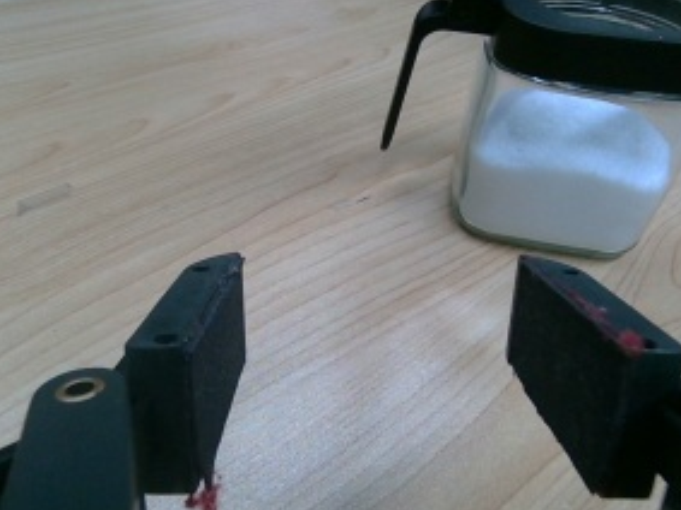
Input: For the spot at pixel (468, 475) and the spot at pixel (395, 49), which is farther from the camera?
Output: The spot at pixel (395, 49)
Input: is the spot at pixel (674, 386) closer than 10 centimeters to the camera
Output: Yes
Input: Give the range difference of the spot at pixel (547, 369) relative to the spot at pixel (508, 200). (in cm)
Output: -10.3 centimeters
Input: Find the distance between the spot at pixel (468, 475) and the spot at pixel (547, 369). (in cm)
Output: 6.1 centimeters
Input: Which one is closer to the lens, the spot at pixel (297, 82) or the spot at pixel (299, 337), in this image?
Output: The spot at pixel (299, 337)
